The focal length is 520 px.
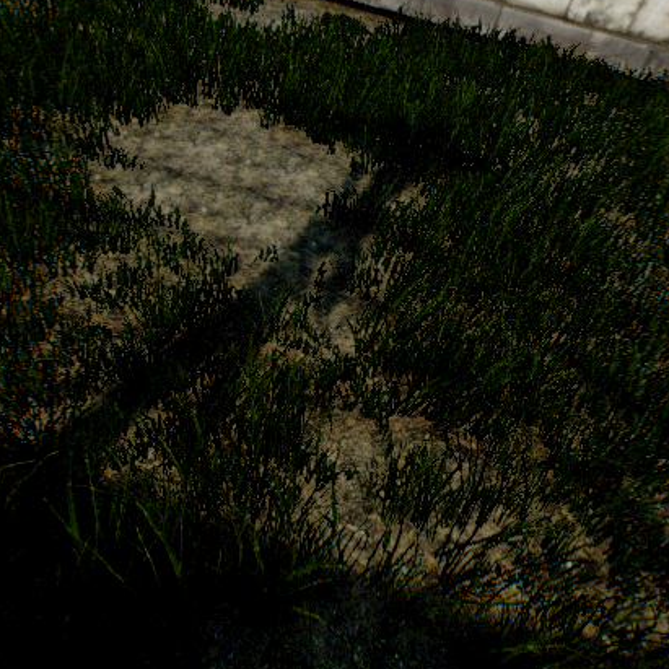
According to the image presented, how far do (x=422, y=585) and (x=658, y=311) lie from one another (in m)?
2.68

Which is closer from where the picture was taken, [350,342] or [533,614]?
[533,614]

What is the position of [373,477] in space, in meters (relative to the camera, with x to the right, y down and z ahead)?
(0.22, 0.77, 3.02)

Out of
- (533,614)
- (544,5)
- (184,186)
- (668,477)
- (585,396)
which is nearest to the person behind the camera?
(533,614)

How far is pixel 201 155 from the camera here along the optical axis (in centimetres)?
504

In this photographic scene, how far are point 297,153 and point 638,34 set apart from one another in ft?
27.8

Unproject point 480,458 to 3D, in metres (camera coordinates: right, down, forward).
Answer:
(0.88, 0.72, 3.23)

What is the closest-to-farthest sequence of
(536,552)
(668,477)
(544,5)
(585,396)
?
(536,552) < (668,477) < (585,396) < (544,5)

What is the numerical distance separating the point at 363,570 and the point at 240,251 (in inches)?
98.6

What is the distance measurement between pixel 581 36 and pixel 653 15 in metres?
1.27

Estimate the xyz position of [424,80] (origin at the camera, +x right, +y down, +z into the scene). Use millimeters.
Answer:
(1194, -3414, 6552)

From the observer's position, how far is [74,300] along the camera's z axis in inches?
137

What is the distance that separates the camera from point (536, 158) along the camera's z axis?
5.57 meters

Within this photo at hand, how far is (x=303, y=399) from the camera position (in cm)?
301

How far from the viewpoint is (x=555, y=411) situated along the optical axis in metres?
3.26

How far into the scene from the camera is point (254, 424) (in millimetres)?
2656

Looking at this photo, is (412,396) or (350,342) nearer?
(412,396)

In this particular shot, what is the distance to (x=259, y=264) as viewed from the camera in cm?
407

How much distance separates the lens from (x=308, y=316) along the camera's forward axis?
3.78 m

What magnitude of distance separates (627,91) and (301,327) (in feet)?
27.0

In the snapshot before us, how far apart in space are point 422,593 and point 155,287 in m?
2.30

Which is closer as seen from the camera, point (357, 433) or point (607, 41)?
point (357, 433)
